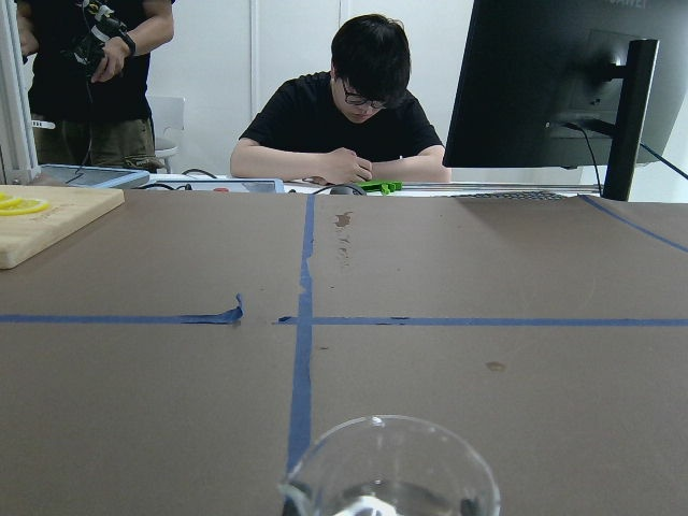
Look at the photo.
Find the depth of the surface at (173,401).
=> roughly 24.9 cm
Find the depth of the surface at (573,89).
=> roughly 79.3 cm
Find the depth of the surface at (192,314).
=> roughly 34.0 cm
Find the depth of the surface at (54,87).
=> roughly 153.2 cm
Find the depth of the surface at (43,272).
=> roughly 39.8 cm
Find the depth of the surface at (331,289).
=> roughly 39.0 cm
